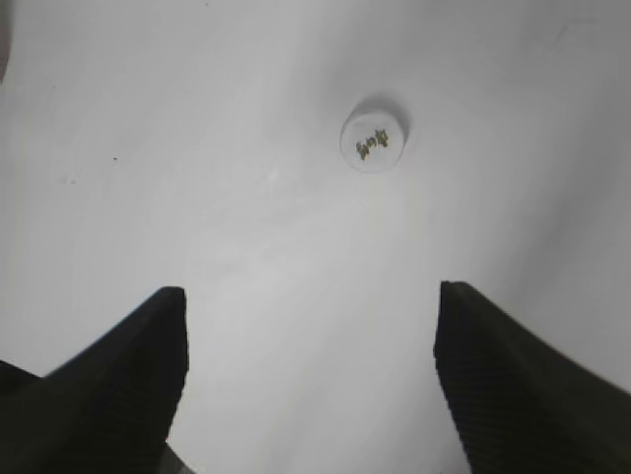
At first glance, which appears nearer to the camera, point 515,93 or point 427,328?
point 515,93

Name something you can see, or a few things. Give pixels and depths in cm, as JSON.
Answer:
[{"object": "cap", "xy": [373, 144], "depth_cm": 21.4}]

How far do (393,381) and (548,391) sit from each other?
210 mm

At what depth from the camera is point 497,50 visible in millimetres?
207

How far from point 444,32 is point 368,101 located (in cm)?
4.3

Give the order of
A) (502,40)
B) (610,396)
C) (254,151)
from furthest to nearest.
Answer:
(254,151) → (502,40) → (610,396)

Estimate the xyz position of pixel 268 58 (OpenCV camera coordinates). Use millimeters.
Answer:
(-22, -73, 221)

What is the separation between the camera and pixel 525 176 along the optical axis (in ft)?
0.73

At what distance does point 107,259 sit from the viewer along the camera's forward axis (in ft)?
0.89

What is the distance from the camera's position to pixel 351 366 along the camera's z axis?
27.4cm

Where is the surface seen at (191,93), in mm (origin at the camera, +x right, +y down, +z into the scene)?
(-60, -60, 232)

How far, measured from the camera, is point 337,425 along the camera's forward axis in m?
0.29

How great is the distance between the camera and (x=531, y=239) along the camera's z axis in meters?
0.23

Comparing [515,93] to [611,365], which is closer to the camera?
[515,93]

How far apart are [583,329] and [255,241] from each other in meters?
0.17

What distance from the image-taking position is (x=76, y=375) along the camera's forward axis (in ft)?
0.26

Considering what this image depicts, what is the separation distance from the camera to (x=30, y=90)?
243mm

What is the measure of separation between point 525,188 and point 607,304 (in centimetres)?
7.5
